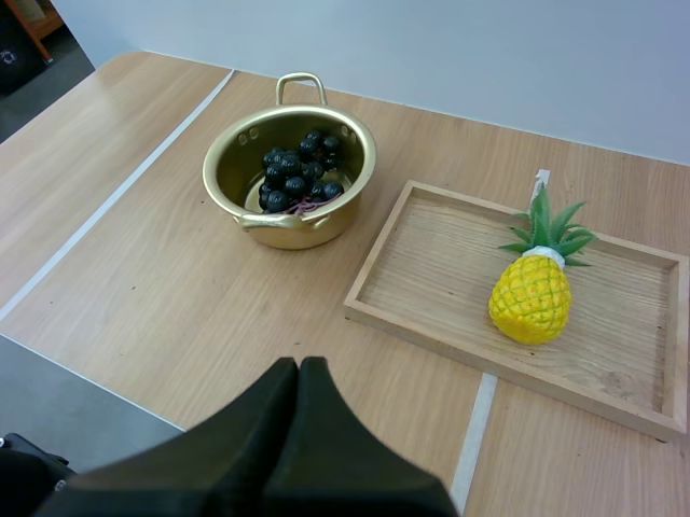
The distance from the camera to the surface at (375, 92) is 55 cm.
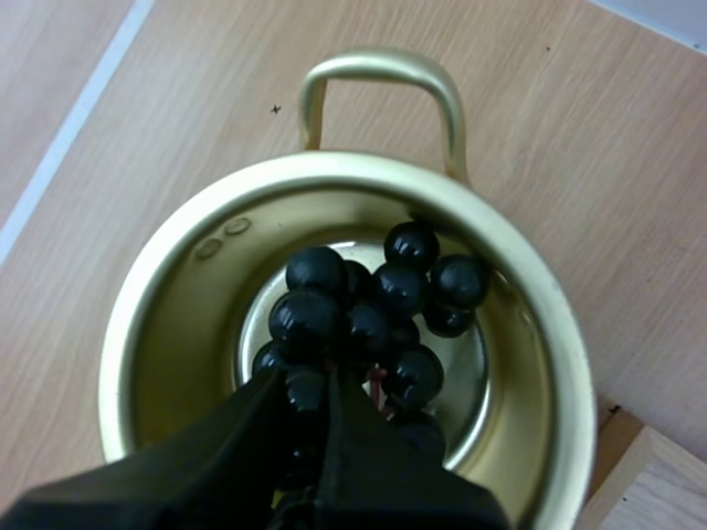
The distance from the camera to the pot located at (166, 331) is 17 cm.
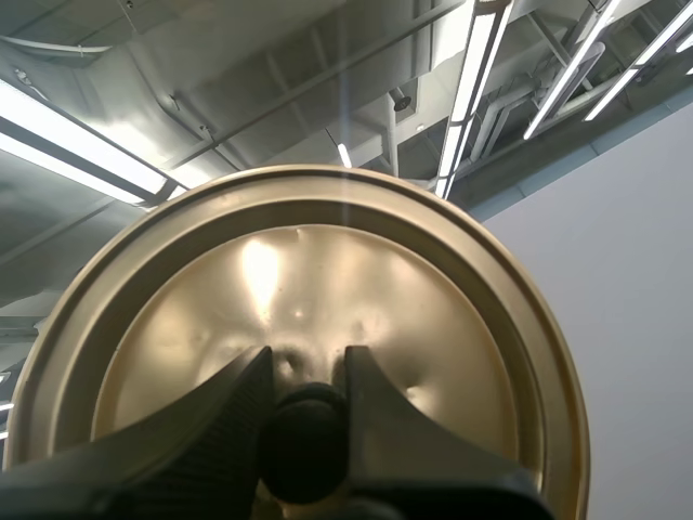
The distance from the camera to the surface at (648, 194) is 39 cm.
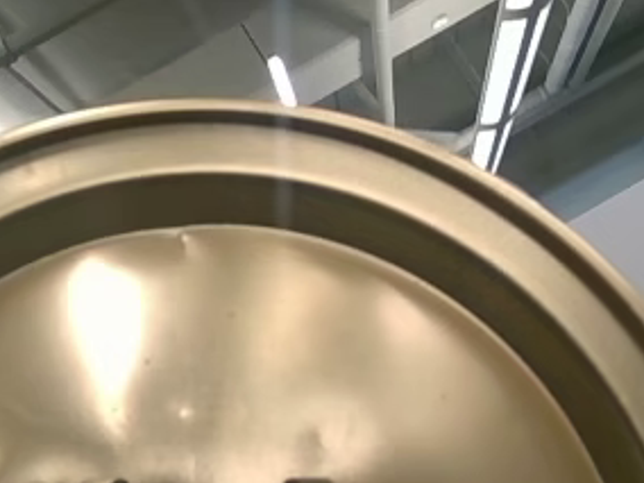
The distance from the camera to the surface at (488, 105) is 271 cm.
